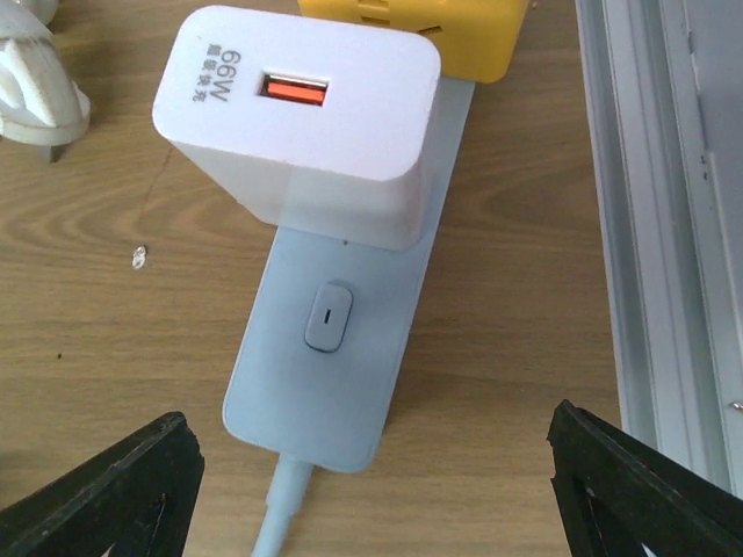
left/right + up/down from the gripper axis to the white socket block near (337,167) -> 0.007 meters to the left, 0.055 meters up
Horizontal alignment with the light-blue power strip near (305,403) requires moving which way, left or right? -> Left
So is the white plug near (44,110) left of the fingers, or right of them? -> Left
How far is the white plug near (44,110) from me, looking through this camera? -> Approx. 0.146 meters
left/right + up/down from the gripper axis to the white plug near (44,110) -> 0.108 meters to the left, 0.057 meters up
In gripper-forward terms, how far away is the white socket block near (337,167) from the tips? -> Approx. 0.007 meters
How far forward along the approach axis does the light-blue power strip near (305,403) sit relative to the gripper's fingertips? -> Approx. 0.022 meters
